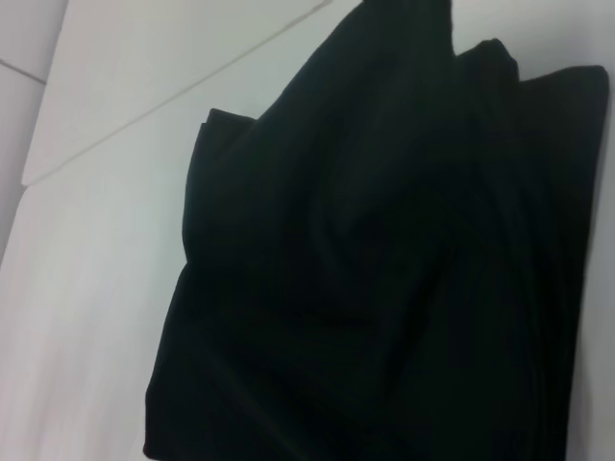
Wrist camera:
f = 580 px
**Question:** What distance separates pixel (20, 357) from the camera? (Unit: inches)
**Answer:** 24.7 inches

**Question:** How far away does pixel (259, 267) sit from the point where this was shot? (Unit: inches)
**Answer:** 13.2 inches

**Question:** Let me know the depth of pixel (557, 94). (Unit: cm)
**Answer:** 25.6 centimeters

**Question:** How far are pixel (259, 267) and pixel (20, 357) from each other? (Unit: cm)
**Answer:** 42.0 centimeters

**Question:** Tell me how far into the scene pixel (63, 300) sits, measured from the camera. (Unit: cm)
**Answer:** 59.2 centimeters

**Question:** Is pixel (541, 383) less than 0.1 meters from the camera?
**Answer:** no

